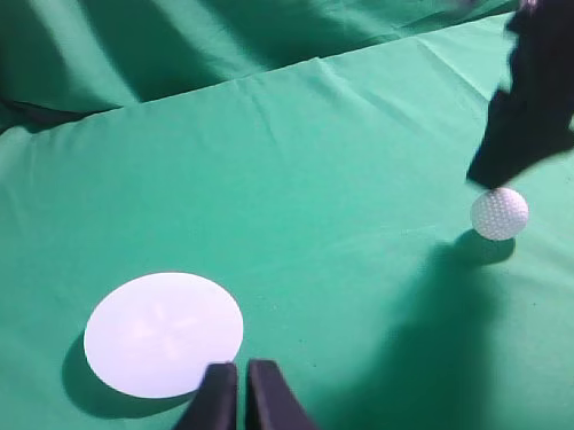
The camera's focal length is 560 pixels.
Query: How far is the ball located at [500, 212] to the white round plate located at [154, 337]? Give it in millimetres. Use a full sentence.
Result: Measured in 3D, the distance from the ball located at [500, 212] to the white round plate located at [154, 337] is 274 millimetres.
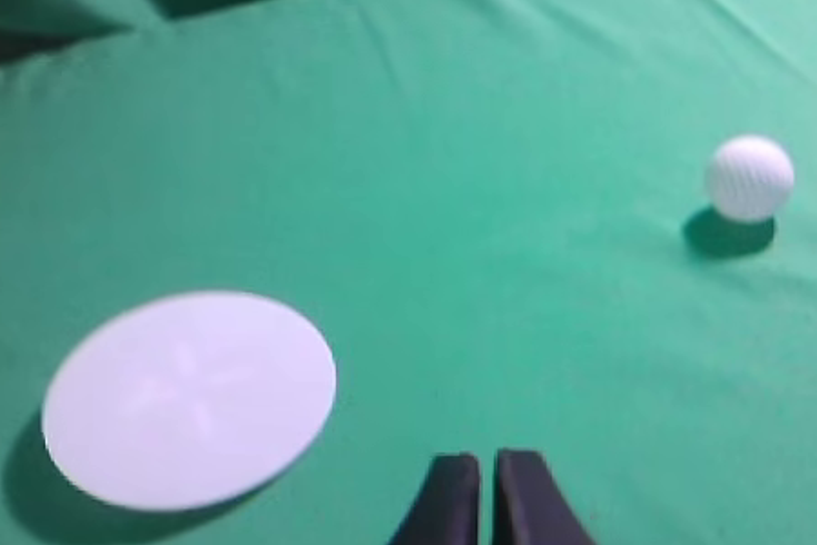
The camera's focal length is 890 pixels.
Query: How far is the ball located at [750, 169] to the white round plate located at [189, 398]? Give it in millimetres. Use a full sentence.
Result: Measured in 3D, the distance from the ball located at [750, 169] to the white round plate located at [189, 398] is 269 millimetres.
